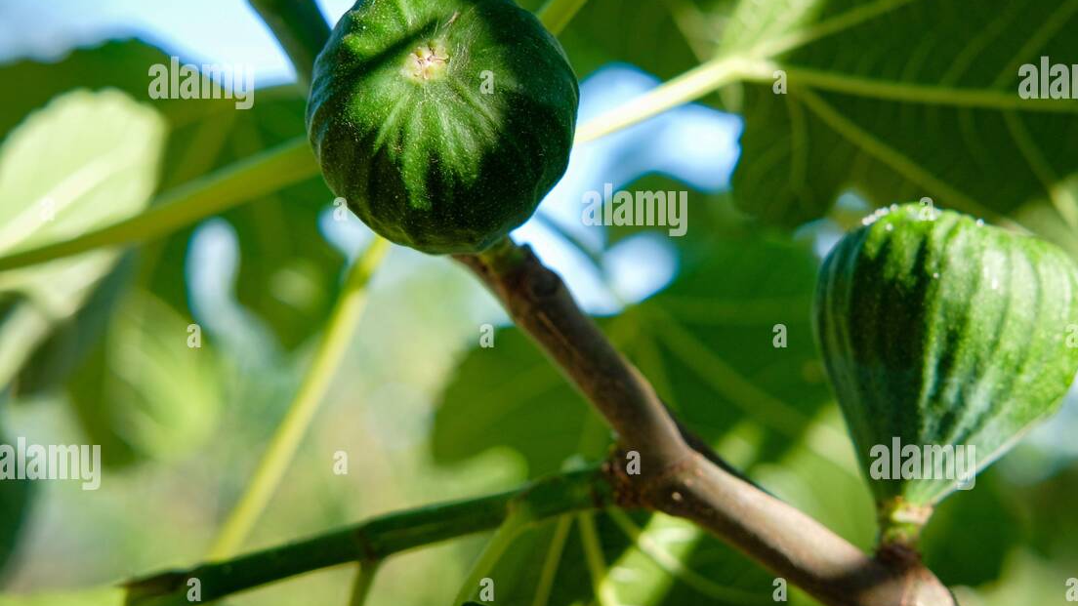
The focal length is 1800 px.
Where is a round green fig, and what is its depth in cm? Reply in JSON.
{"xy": [943, 346], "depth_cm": 25.6}
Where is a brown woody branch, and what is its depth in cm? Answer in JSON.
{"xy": [709, 477], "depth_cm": 25.8}
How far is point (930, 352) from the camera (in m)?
0.26
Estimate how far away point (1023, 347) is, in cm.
25.5
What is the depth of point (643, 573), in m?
0.32
